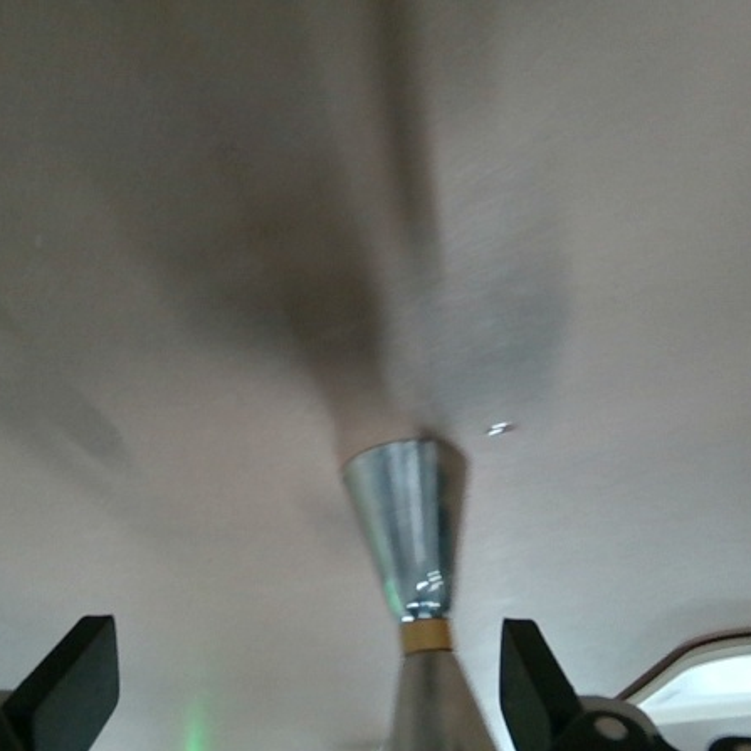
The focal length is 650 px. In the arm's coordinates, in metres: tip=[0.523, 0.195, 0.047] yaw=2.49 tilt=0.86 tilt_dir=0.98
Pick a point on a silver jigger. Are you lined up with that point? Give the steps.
Silver jigger: at (405, 486)
Where the gripper would land if lowered straight down: (299, 465)
Error right in the picture ≈ 0.029 m
Error up in the picture ≈ 0.006 m, ignoring height (the point only appears below the landing spot because of the viewpoint)
Picture right, in the arm's axes = (cos(yaw), sin(yaw)) = (cos(2.49), sin(2.49)) = (-0.795, 0.606)
Picture up, in the arm's axes = (-sin(yaw), cos(yaw)) = (-0.606, -0.795)
Move = error right × picture right + error up × picture up = 0.029 × (-0.795, 0.606) + 0.006 × (-0.606, -0.795) = (-0.027, 0.013) m
Target = tip + move = (0.523, 0.195) + (-0.027, 0.013) = (0.496, 0.208) m
Length of the move = √((-0.027)² + 0.013²) = 0.030 m
Lined up (within 0.02 m)? 0.030 ≥ 0.02, so no
